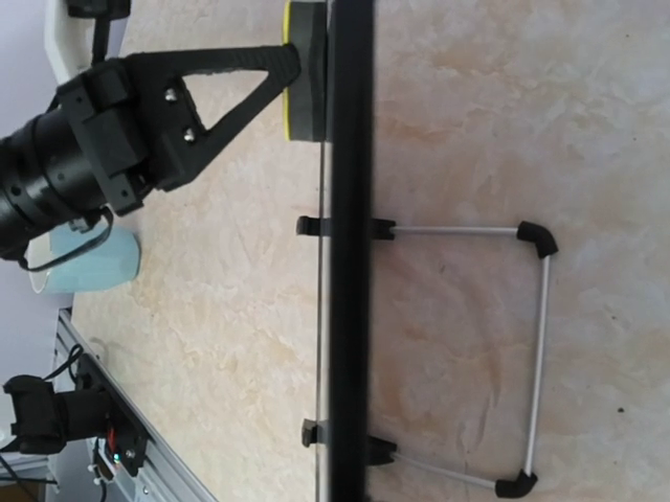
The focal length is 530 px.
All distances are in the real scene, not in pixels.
What is the distance between pixel (403,476) and pixel (464,69), measured point to point? Reply in plain English.
A string stretched from pixel (403,476) to pixel (464,69) would measure 270 mm.
What is the distance between pixel (549,458) and pixel (650,238), measured point to point? Reply in plain English.
A string stretched from pixel (549,458) to pixel (650,238) would measure 132 mm.
What is the distance between pixel (74,377) and pixel (288,90), measured point to point? Reply in plain English.
A string stretched from pixel (74,377) to pixel (288,90) would measure 634 mm.
Give me the depth of pixel (288,90). Reply in plain English.
Measured from the camera, pixel (288,90) is 255 mm away.
